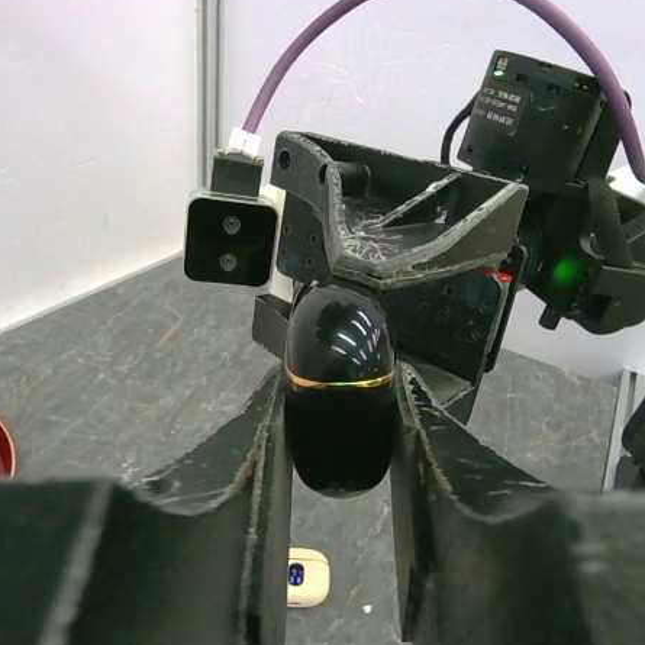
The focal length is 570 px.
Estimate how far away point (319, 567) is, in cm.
44.3
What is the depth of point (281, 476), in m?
0.101
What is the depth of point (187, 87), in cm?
89.8
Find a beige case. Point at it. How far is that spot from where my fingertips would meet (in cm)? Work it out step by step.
Where the fingertips would meet: at (346, 379), depth ≈ 14.9 cm
Beige case: at (310, 592), depth ≈ 42.7 cm
Ahead = object depth − fingertip depth = 42.7 − 14.9 = 27.8 cm
Right of the fingertips ≈ -3.0 cm
Down from the fingertips ≈ 19.6 cm
Distance = √(ahead² + right² + down²) = √(27.8² + (-3.0)² + 19.6²) = 34.1 cm
